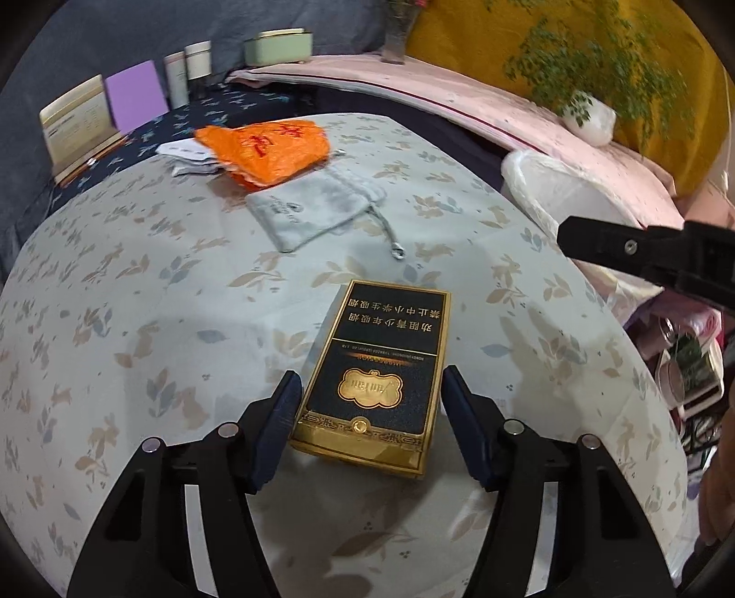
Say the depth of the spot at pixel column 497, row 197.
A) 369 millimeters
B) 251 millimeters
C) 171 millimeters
B
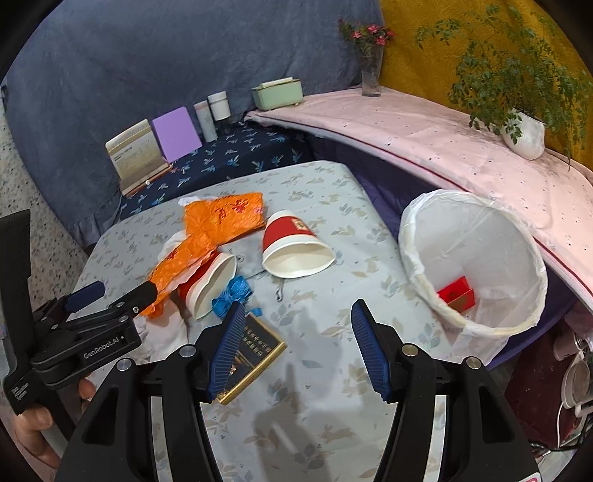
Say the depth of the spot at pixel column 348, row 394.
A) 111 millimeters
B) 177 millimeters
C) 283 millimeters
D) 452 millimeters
B
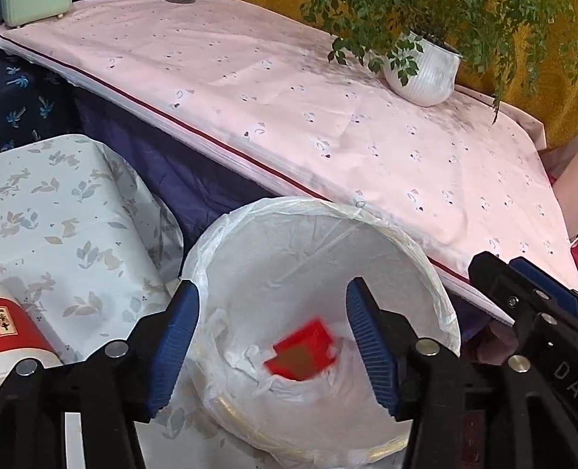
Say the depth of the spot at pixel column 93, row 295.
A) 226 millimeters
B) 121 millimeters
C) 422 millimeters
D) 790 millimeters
A
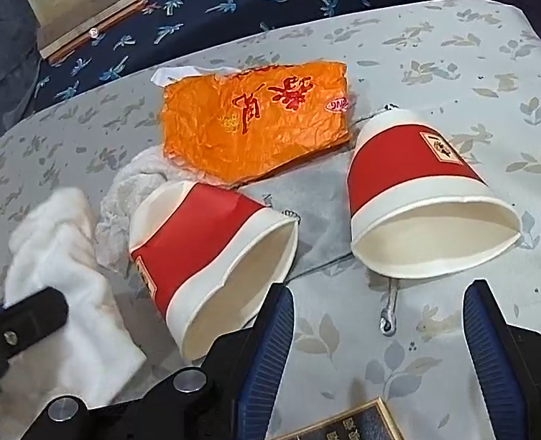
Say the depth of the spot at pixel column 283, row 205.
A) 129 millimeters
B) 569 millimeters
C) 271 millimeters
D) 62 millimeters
C
